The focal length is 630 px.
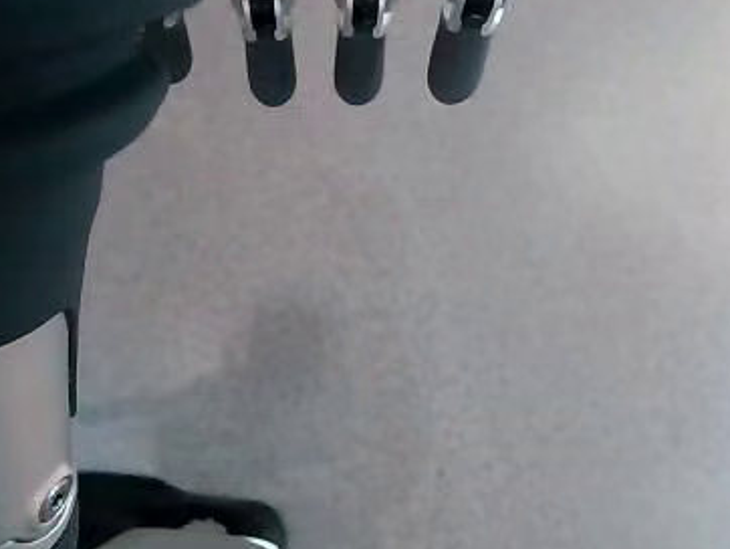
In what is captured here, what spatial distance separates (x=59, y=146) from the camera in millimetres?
66

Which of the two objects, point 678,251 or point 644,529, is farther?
point 678,251

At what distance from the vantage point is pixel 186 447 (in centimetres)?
53.1

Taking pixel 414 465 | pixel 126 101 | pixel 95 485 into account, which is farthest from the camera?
pixel 414 465

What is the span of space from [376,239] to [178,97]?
239 mm

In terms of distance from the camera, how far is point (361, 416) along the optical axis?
1.862 ft

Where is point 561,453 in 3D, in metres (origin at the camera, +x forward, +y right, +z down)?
(0.598, 0.171, 0.156)

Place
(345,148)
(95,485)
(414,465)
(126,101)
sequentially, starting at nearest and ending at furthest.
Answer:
(126,101) → (95,485) → (414,465) → (345,148)

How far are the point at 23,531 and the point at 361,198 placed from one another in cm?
52.6

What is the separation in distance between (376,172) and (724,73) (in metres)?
0.41

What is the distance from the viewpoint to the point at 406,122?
0.64 m

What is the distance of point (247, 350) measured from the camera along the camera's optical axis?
22.01 inches

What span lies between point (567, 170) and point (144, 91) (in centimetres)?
63.9

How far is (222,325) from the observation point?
0.56 meters

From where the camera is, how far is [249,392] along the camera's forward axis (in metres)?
0.55

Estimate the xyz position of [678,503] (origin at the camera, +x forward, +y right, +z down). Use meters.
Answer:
(0.610, 0.272, 0.199)

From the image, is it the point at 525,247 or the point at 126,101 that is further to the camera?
the point at 525,247

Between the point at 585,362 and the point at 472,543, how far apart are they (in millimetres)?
192

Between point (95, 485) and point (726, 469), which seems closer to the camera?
point (95, 485)

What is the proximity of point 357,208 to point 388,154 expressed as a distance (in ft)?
0.22

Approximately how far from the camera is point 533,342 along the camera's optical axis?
614mm

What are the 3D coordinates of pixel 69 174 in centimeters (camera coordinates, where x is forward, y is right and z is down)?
(6.9, -3.4, -1.1)

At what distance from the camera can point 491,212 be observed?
2.086 ft
